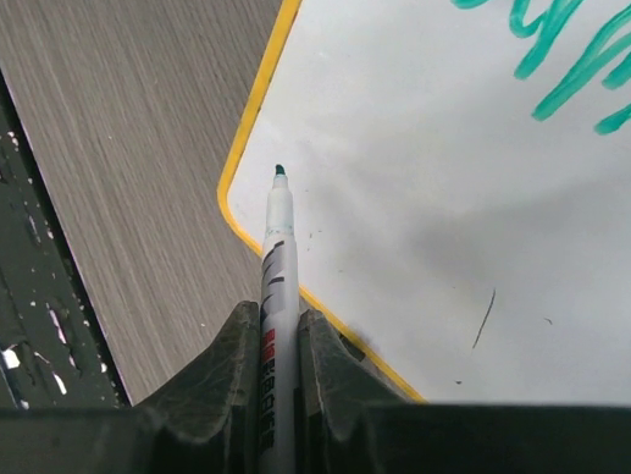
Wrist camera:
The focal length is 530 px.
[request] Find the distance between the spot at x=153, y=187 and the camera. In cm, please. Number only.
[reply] 28.7
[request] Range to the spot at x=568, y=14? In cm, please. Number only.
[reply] 12.3
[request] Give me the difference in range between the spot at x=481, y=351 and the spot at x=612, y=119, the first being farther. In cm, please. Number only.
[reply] 7.2
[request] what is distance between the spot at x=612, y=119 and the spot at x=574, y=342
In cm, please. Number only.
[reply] 7.7
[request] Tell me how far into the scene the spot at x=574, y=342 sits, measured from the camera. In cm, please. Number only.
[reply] 17.3
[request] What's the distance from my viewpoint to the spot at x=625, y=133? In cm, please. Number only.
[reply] 13.0
